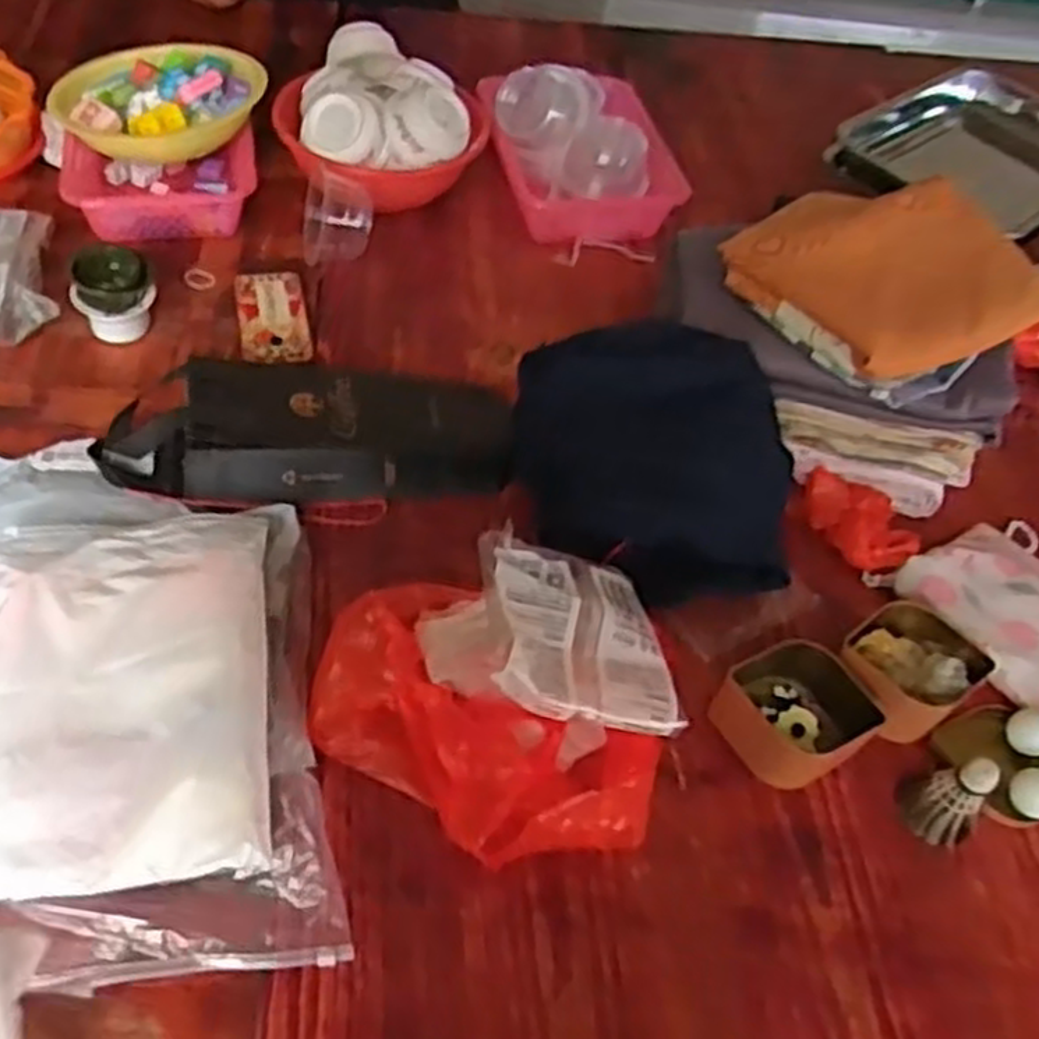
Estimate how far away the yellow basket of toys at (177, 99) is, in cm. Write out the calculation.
Edges: (45, 101), (259, 101)
True size ≈ 25.6 cm
Apparent size = 259 - 45 = 214 px
Focal length ≈ 1030 px
Distance from the camera = focal length * true size / apparent size = 1030 * 25.6 / 214 = 123.2 cm
